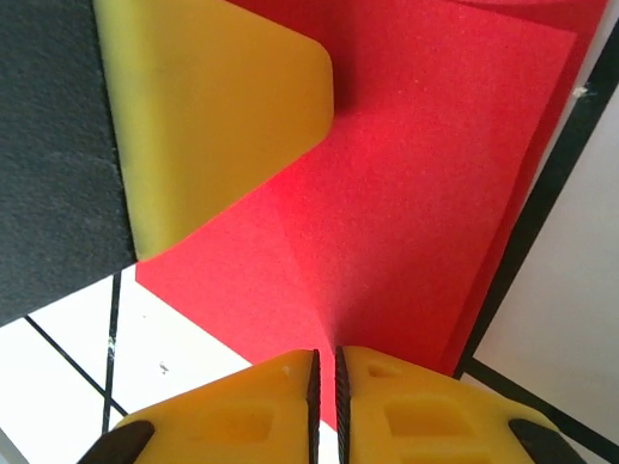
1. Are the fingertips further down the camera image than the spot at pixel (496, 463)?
No
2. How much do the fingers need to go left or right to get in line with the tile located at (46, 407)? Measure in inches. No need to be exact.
Left: 5 inches
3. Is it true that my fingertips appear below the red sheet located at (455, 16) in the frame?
Yes
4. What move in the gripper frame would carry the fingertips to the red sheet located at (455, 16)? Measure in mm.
Right: 20 millimeters / up: 65 millimeters / forward: 13 millimeters
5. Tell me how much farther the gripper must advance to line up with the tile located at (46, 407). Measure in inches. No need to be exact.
Roughly 3 inches
